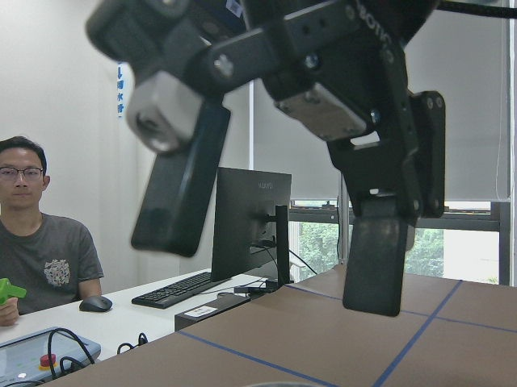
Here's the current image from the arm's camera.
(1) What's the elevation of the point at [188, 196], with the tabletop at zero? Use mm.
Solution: about 296 mm
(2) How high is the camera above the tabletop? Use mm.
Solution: about 299 mm
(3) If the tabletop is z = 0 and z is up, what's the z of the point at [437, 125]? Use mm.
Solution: about 326 mm
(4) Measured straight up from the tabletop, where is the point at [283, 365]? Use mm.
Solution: about 0 mm
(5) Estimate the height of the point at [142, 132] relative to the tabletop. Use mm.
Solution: about 312 mm
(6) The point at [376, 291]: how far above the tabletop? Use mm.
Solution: about 250 mm
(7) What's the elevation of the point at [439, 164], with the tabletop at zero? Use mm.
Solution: about 308 mm
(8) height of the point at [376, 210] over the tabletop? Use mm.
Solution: about 286 mm
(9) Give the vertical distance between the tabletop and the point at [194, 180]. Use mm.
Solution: about 300 mm
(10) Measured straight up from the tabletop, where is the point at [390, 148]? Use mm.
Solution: about 314 mm
